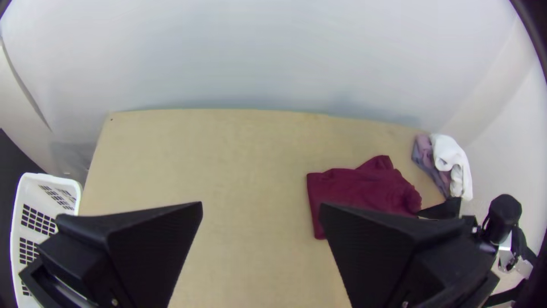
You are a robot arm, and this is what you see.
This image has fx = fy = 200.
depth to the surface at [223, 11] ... 299mm
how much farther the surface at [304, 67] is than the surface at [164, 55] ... 82mm
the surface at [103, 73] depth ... 344mm
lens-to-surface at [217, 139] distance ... 454mm
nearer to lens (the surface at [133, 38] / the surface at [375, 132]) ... the surface at [133, 38]
